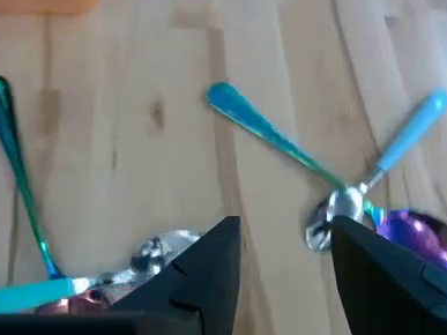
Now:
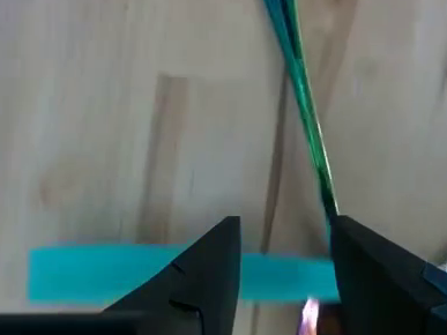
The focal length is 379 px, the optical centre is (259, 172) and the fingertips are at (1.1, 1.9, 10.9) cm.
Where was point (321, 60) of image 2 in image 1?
[40, 166]
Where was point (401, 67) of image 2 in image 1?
[88, 163]
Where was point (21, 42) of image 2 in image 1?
out of view
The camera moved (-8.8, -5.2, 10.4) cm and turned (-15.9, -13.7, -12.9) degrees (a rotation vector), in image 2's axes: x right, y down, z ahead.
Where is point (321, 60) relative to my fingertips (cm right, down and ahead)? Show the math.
Match in image 1: (40, 166)
Lens distortion: small
With the camera's turn undone = (40, 166) rotated by (15.9, 13.7, 12.9) degrees = (157, 26)
Parallax in x = 157 - 321 = -164 px
Pixels from centre = 157 - 259 = -102 px
Depth = (focal length * move right - pixels from centre * move ahead) / parallax = (379 * (-8.8) - (-102) * 10.4) / (-164) = (-3335.2 - (-1060.8)) / (-164) = -2274.4 / (-164) = 13.9 cm
Right of the camera = (x - centre x) * depth / focal length = (321 - 259) * 13.9 / 379 = 2.3 cm
Down from the camera = (y - centre y) * depth / focal length = (60 - 172) * 13.9 / 379 = -4.1 cm
Offset = (right, down, depth) - fingertips = (2.3, -4.1, 13.9) - (1.1, 1.9, 10.9) = (1.2, -6.0, 3.0) cm
Between the fingers? no
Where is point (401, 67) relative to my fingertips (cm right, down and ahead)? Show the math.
Match in image 1: (88, 163)
Lens distortion: small
With the camera's turn undone = (88, 163) rotated by (15.9, 13.7, 12.9) degrees = (199, 31)
Parallax in x = 199 - 401 = -202 px
Pixels from centre = 199 - 259 = -60 px
Depth = (focal length * move right - pixels from centre * move ahead) / parallax = (379 * (-8.8) - (-60) * 10.4) / (-202) = (-3335.2 - (-624)) / (-202) = -2711.2 / (-202) = 13.4 cm
Right of the camera = (x - centre x) * depth / focal length = (401 - 259) * 13.4 / 379 = 5.0 cm
Down from the camera = (y - centre y) * depth / focal length = (67 - 172) * 13.4 / 379 = -3.7 cm
Offset = (right, down, depth) - fingertips = (5.0, -3.7, 13.4) - (1.1, 1.9, 10.9) = (3.9, -5.6, 2.5) cm
Between the fingers? no
